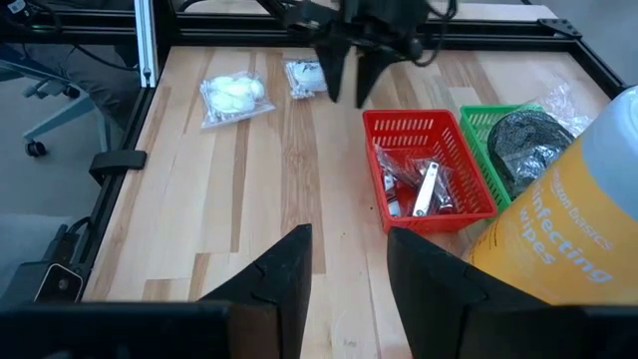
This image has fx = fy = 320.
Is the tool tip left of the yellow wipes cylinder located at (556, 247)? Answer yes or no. Yes.
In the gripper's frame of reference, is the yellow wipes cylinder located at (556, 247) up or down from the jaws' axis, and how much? Move the gripper 5.8 cm down.
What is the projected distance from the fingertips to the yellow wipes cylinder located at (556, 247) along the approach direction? 8.4 cm more.
